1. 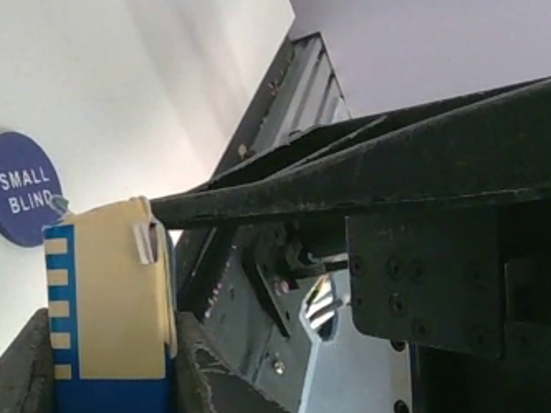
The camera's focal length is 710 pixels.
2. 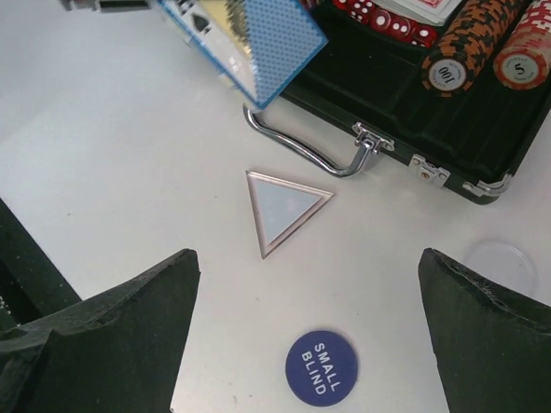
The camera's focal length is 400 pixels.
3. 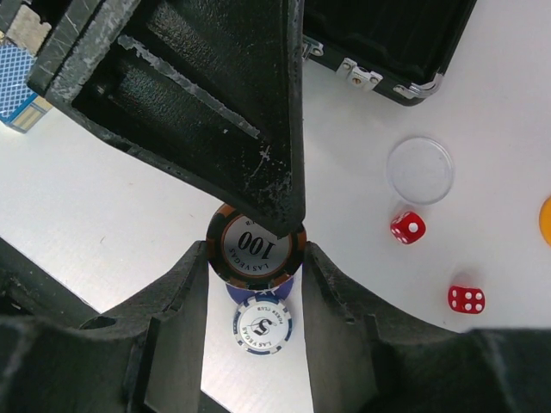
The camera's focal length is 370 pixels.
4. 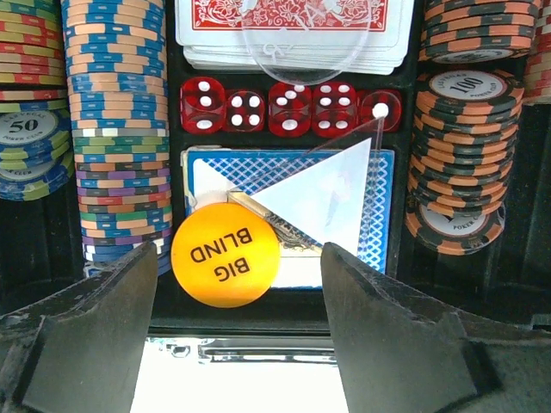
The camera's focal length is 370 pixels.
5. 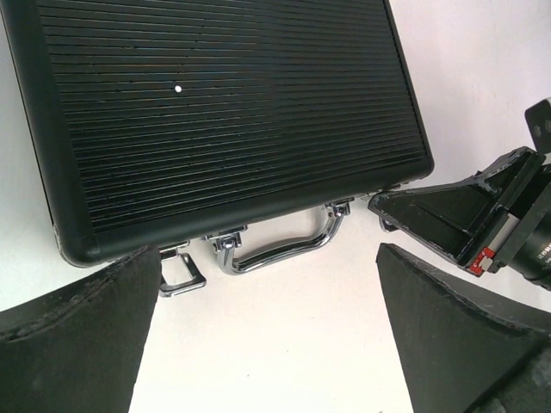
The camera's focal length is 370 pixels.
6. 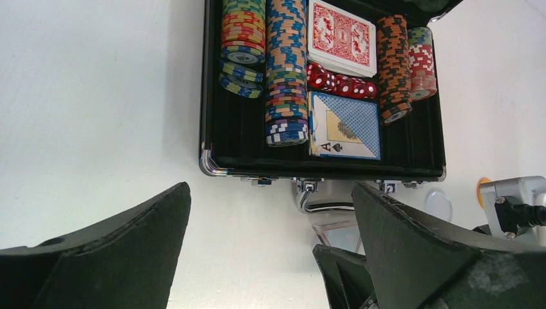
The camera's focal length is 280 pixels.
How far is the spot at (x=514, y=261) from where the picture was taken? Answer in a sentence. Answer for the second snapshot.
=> Its depth is about 26.7 centimetres.
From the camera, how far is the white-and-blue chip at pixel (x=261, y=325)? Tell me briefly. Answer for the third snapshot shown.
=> Looks like 25.0 centimetres.
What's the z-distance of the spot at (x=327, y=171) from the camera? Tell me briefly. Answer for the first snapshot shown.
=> About 15.6 centimetres from the camera.
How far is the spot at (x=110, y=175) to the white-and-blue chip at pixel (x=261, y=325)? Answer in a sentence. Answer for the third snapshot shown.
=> The distance is about 14.8 centimetres.
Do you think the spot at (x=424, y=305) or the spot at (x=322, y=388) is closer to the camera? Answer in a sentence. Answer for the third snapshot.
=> That's the spot at (x=322, y=388).
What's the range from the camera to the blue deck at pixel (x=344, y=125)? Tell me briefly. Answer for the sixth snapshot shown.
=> Somewhere near 28.7 centimetres.
